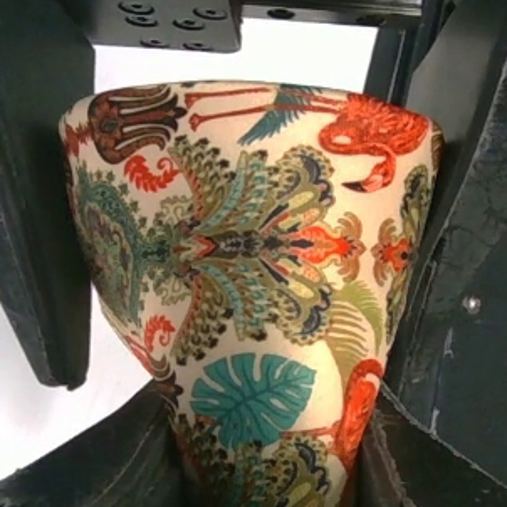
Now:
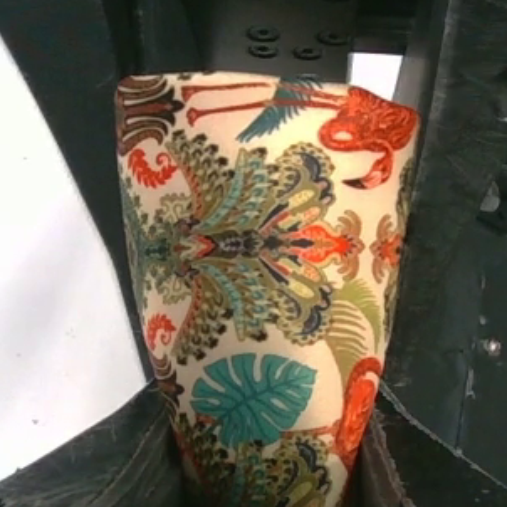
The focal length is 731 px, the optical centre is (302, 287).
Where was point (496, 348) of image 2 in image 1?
[475, 305]
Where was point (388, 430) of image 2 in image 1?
on the gripper
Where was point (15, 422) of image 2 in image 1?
out of view
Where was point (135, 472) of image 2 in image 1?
on the gripper
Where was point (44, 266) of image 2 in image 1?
hidden
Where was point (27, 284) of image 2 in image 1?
out of view
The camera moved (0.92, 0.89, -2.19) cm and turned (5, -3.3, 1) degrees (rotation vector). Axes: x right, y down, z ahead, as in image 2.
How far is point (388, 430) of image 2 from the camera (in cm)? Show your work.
In image 1: it moves with the camera, so can't triangulate
Estimated depth ≈ 10.2 cm
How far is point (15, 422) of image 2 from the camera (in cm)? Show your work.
In image 1: out of view, so can't triangulate
Estimated depth ≈ 32.0 cm
